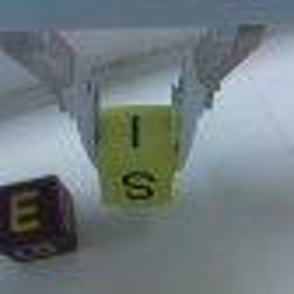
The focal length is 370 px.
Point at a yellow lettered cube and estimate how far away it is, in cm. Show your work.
Position in the image: (138, 152)
Edge pixels: (99, 155), (173, 155)
Size in the image = 173 - 99 = 74 px
Real size: about 3.5 cm
Depth = focal length * real size / size in the image = 370 * 3.5 / 74 = 17.5 cm
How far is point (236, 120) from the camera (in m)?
0.245
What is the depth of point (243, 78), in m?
0.262
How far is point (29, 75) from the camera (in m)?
0.265
